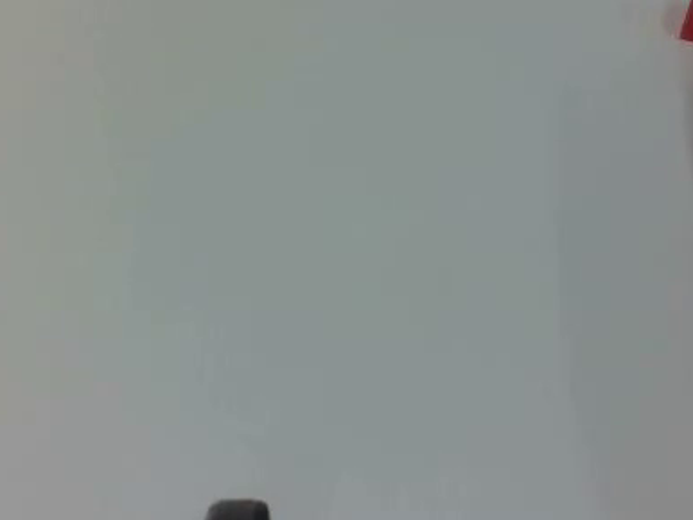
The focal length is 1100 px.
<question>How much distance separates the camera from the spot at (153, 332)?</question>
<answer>It's roughly 0.490 m from the lens.</answer>
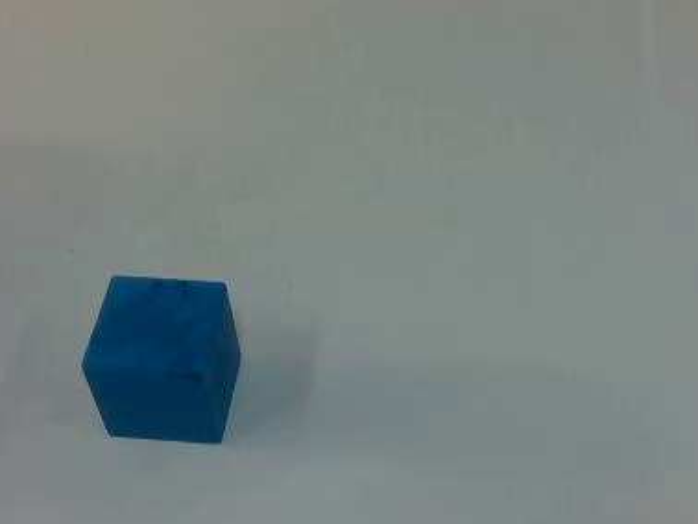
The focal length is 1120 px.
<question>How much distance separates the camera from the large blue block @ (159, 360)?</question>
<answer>It's roughly 0.438 m from the lens.</answer>
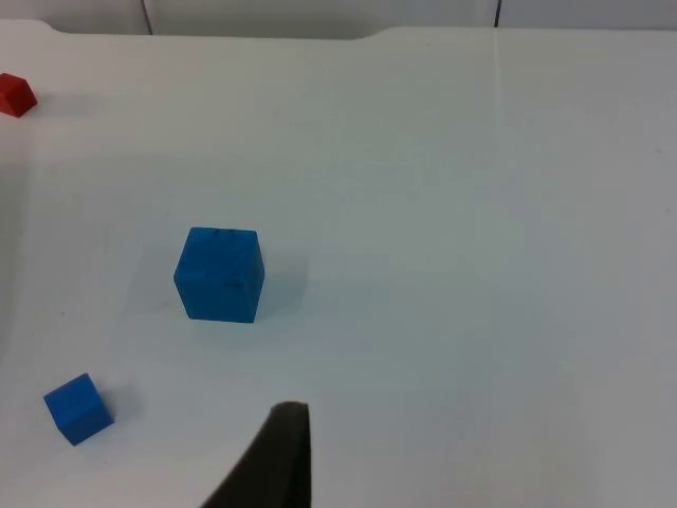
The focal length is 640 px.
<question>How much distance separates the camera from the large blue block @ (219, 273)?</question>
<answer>It's roughly 0.439 m from the lens.</answer>
